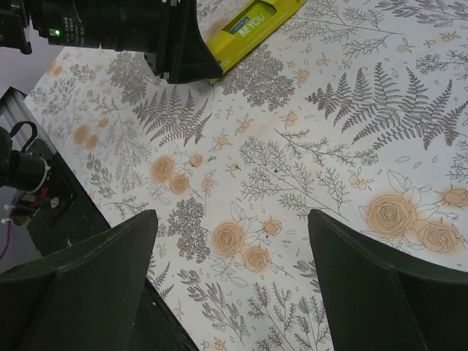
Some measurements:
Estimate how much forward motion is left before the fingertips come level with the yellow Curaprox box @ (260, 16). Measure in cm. Still 33.6 centimeters.
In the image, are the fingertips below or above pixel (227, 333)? In the image, the fingertips are above pixel (227, 333).
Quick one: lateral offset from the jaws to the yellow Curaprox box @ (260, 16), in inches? I'd say 1.4 inches to the right.
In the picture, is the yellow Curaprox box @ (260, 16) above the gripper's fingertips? Yes.
